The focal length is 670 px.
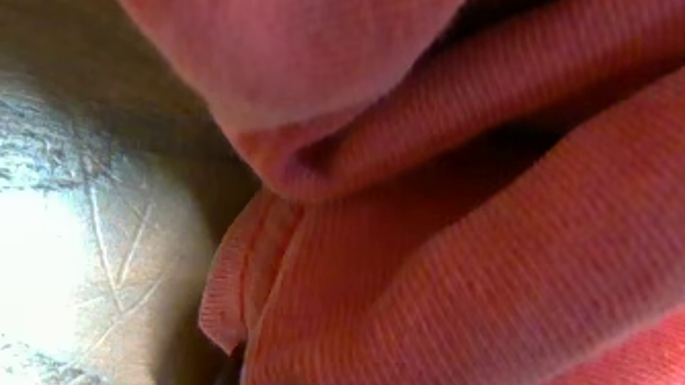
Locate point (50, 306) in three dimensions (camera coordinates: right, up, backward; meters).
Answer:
(-0.044, -0.017, -0.099)

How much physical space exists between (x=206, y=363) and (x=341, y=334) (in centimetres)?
5.5

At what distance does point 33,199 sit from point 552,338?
0.066 metres

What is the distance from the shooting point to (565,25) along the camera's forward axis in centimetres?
7.3

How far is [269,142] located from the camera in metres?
0.078

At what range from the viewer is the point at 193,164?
93 mm

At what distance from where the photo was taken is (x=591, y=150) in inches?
2.78

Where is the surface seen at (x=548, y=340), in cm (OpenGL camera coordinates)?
(2.0, -1.5, -6.9)

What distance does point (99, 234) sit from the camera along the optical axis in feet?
0.309

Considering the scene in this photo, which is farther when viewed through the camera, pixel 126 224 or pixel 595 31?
pixel 126 224

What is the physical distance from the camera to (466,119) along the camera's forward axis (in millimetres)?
79

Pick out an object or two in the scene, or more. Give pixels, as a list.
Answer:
- red cloth (532,123)

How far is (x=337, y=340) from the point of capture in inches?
2.86

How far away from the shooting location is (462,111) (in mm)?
79

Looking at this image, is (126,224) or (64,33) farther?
(126,224)

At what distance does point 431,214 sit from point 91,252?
4.9cm

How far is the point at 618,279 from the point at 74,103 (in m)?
0.065
